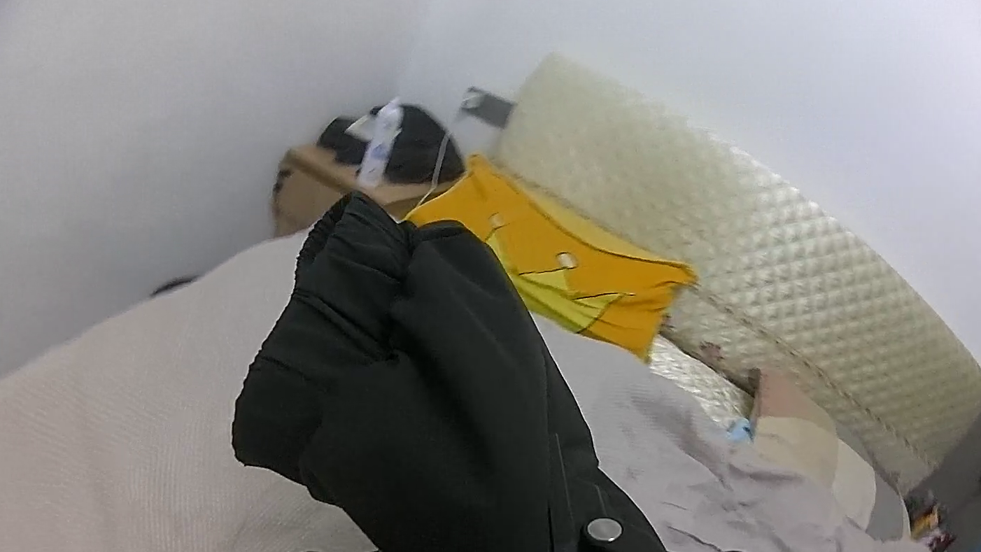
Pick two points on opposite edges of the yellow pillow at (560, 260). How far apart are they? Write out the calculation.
Actual size ≈ 61.6 cm
Edge pixels: (439, 196), (662, 315)
Apparent size = √((662 - 439)² + (315 - 196)²) = 253 px
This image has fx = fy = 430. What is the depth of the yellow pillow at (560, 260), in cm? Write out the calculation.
Distance = focal length · actual size / apparent size = 430 · 61.6 / 253 = 104.7 cm
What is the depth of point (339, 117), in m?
1.11
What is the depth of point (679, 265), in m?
1.04
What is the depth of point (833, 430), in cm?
85.5
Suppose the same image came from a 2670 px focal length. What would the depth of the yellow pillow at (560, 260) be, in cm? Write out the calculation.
Distance = focal length · actual size / apparent size = 2670 · 61.6 / 253 = 650.1 cm
